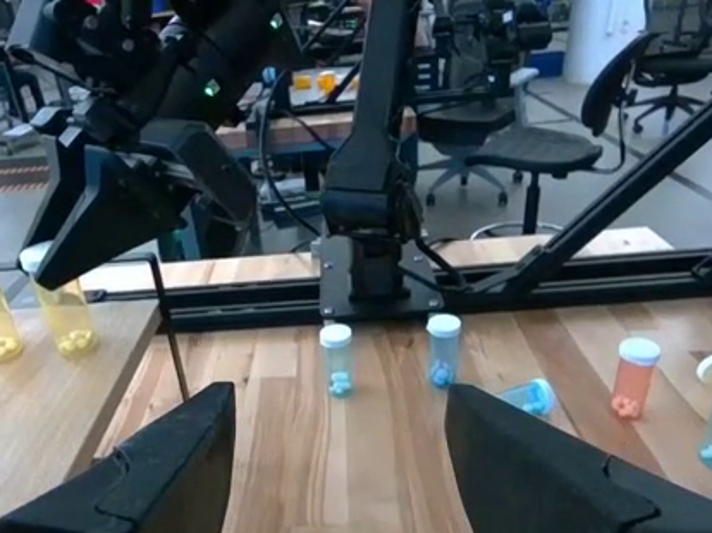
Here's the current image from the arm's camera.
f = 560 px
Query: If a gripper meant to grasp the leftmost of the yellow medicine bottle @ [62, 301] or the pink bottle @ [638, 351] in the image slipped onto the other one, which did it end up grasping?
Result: the pink bottle
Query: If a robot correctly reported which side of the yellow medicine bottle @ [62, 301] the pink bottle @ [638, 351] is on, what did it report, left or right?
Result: right
